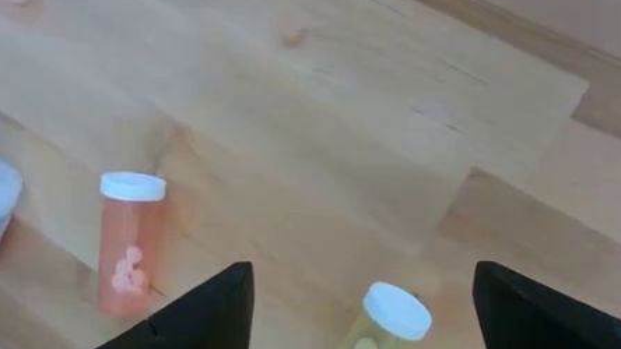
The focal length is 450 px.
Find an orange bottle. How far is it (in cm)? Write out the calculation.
Location: (127, 249)
Endpoints: (100, 243), (159, 244)
Size in the image = sqrt((159 - 100)^2 + (244 - 243)^2) = 59 px
Actual size ≈ 2.6 cm
Depth = focal length * actual size / size in the image = 450 * 2.6 / 59 = 19.8 cm
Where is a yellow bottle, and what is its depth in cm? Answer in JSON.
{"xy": [367, 344], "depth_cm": 18.8}
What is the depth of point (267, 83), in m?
0.189
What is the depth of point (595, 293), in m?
0.163
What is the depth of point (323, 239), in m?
0.190
